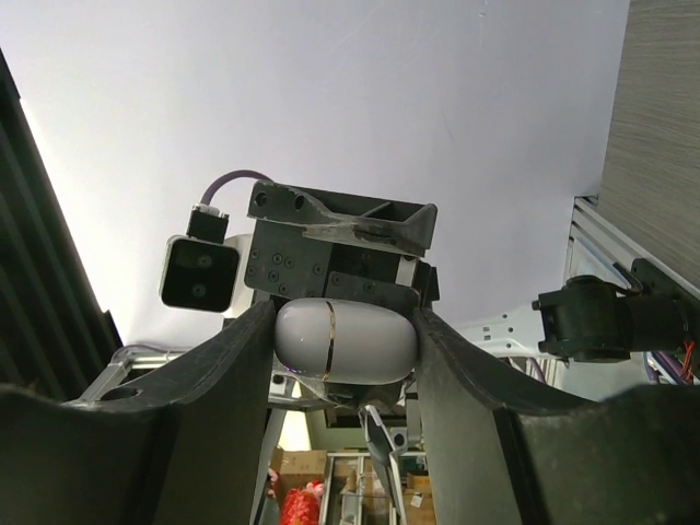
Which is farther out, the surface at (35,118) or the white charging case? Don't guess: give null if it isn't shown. The surface at (35,118).
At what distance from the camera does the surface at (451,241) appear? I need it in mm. 768 millimetres.
